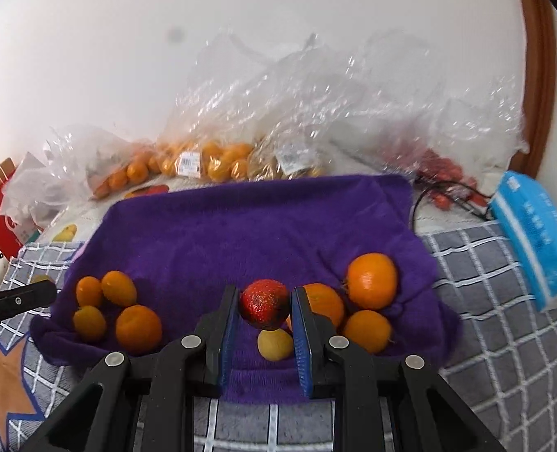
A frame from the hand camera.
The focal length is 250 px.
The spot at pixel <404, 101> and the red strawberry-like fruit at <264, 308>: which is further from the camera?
the spot at pixel <404, 101>
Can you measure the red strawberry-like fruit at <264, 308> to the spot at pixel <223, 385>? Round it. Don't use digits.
five centimetres
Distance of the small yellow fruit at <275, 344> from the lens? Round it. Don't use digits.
fifteen centimetres
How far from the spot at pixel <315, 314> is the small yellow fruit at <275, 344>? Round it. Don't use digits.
seven centimetres
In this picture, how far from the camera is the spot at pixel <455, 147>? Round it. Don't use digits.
twenty-nine centimetres
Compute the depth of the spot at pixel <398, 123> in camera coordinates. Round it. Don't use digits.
twenty-four centimetres
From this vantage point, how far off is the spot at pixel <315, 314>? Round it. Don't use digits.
ten centimetres
